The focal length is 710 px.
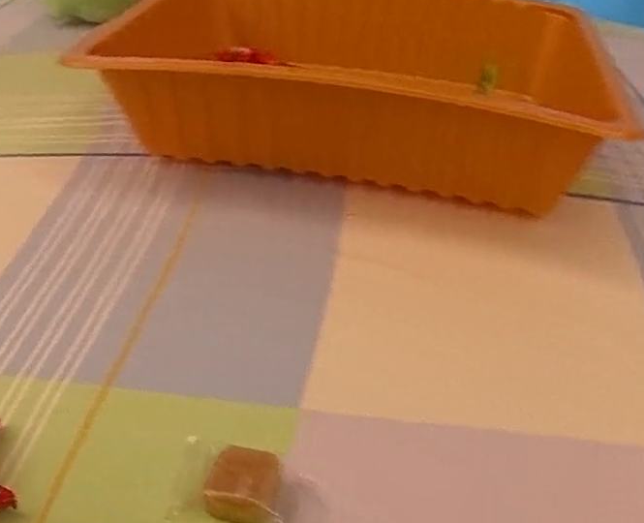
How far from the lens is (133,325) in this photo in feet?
0.91

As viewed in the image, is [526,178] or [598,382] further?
[526,178]

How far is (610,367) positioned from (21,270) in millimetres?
253

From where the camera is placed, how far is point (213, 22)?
480 mm

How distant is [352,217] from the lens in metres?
0.34

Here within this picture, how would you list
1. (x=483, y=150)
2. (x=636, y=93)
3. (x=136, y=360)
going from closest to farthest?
(x=136, y=360), (x=483, y=150), (x=636, y=93)

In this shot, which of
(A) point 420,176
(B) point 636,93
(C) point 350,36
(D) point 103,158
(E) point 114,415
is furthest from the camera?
(B) point 636,93

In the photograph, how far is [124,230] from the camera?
0.33m

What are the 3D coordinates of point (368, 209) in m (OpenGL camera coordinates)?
(0.022, 0.025, -0.349)

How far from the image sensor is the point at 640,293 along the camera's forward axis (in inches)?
12.22

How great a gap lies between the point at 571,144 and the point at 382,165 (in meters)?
0.09

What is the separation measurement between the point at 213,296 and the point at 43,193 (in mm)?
131

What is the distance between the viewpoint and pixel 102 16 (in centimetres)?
57.5

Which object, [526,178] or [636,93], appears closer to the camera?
[526,178]

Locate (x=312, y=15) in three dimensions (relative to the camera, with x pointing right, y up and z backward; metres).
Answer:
(-0.001, 0.169, -0.478)

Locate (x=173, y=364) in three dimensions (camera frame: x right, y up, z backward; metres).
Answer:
(-0.054, -0.038, -0.260)

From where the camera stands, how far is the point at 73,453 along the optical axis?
22.4 centimetres

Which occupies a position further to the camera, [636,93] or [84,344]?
[636,93]

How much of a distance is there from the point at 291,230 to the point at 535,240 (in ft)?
0.38

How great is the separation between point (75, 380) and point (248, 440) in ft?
0.23

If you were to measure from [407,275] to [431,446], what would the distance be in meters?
0.09

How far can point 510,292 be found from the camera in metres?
0.30

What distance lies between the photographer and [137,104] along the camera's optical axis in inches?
13.56
